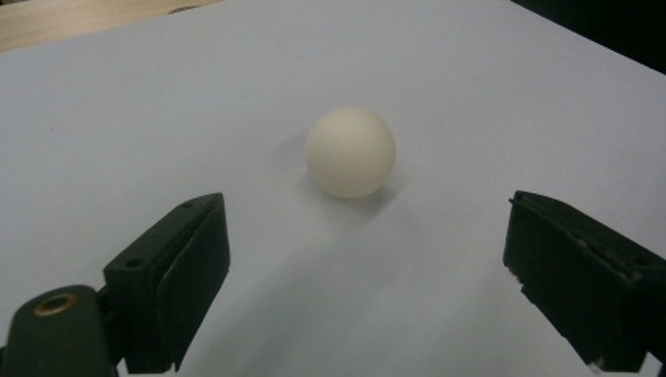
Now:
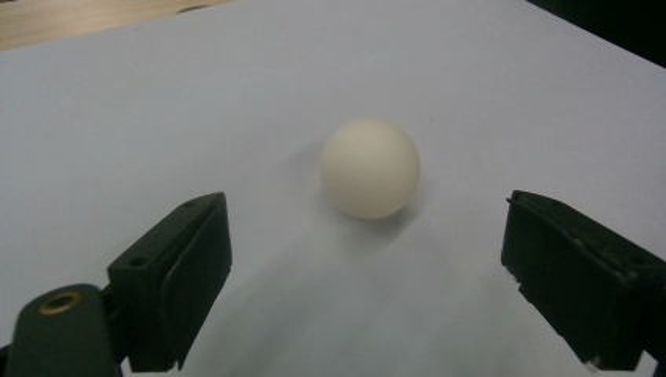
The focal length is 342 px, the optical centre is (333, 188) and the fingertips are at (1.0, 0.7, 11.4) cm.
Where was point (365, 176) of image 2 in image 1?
[345, 160]
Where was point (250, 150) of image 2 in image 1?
[242, 143]
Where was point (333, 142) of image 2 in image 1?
[317, 129]
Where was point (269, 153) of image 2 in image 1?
[260, 145]
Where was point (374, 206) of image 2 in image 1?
[355, 188]
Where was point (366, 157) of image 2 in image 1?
[346, 142]
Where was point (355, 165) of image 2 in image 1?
[336, 149]
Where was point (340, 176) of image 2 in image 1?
[323, 161]
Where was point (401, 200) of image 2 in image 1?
[379, 180]
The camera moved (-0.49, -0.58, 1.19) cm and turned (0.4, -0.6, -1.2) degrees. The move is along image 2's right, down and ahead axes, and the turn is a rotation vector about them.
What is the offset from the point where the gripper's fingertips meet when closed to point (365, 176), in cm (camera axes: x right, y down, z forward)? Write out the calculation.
Match in image 1: (345, 160)
Lens distortion: small
Corrected for the turn = (345, 160) rotated by (-0.4, 0.6, 1.2) degrees = (349, 163)
Shift in x = 349 − 365 = -16 px
Pixels from centre = 349 − 333 = 16 px
Depth = (focal length × move right − pixels from centre × move ahead) / shift = (342 × (-0.49) − 16 × 1.19) / (-16) = (-167.58 − 19.04) / (-16) = -186.62 / (-16) = 11.7 cm
Right of the camera = (x − centre x) × depth / focal length = (365 − 333) × 11.7 / 342 = 1.1 cm
Down from the camera = (y − centre y) × depth / focal length = (176 − 188) × 11.7 / 342 = -0.4 cm
From the fingertips = (right, down, depth) − fingertips = (1.1, -0.4, 11.7) − (1.0, 0.7, 11.4) = (0.1, -1.1, 0.3) cm
If I closed now, would that point be between the fingertips? maybe
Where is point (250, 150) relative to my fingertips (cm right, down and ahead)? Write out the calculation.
Match in image 1: (242, 143)
Lens distortion: small
Corrected for the turn = (242, 143) rotated by (-0.4, 0.6, 1.2) degrees = (247, 144)
Shift in y = 144 − 150 = -6 px, too small to triangulate
Depth ≈ 16.3 cm
Right of the camera = (x − centre x) × depth / focal length = (250 − 333) × 16.3 / 342 = -4.0 cm
Down from the camera = (y − centre y) × depth / focal length = (150 − 188) × 16.3 / 342 = -1.8 cm
From the fingertips = (right, down, depth) − fingertips = (-4.0, -1.8, 16.3) − (1.0, 0.7, 11.4) = (-5.0, -2.5, 4.9) cm
If I closed now, would that point be between the fingertips? no
